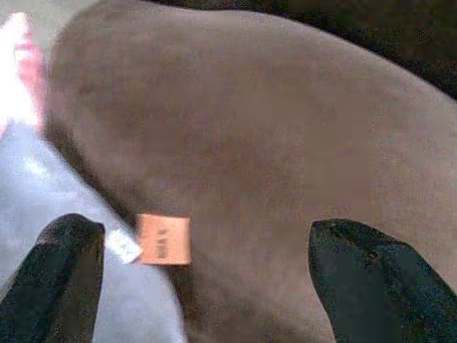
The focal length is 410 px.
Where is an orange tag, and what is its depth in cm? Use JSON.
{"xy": [163, 238], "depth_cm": 34.4}
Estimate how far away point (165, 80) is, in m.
0.439
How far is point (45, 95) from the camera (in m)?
0.479
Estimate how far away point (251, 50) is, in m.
0.505
